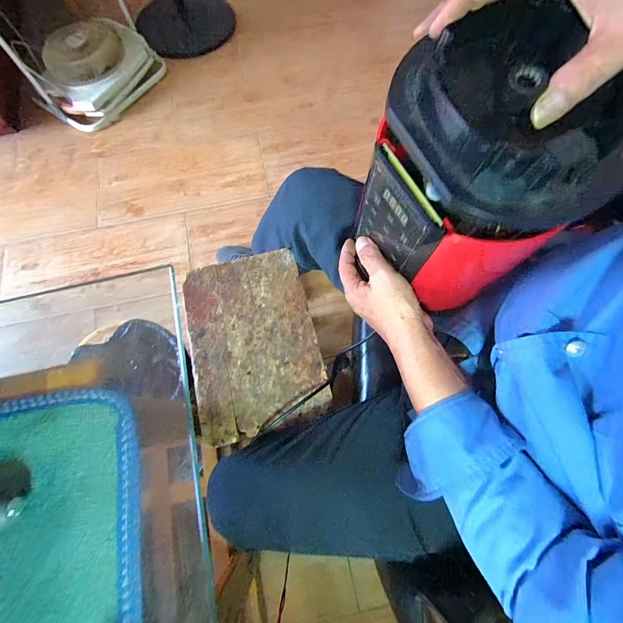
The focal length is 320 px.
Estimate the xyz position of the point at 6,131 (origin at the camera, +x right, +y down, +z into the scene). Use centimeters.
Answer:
(-117.7, -69.6, 122.5)

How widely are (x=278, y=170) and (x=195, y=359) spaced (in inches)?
33.70

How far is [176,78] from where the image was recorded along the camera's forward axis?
1.33 meters

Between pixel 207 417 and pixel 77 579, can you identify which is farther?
pixel 207 417

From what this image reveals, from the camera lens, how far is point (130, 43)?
1.26 meters

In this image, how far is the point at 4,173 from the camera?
1.15m

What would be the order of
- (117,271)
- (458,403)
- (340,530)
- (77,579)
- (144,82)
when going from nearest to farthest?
(77,579) → (458,403) → (340,530) → (117,271) → (144,82)

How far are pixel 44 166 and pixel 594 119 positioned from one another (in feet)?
5.11

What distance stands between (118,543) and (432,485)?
259mm

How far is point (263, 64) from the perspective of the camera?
1.34m

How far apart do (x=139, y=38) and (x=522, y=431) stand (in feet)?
5.85

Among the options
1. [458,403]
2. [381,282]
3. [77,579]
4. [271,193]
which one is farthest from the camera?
[271,193]

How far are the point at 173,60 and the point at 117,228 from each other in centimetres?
83.6

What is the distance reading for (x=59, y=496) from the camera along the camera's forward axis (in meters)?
0.23

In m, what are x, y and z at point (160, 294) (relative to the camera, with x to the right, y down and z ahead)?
(-0.470, -0.053, 0.985)

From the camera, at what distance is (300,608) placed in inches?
30.18

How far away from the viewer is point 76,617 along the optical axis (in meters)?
0.21

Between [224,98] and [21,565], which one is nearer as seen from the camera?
[21,565]

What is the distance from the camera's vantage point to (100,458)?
243 mm

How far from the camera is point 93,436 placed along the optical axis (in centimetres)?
24.7

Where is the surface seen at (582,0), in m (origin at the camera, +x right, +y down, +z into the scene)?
(0.173, -0.198, 0.202)

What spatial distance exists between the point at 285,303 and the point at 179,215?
72.6cm

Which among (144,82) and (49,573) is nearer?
(49,573)
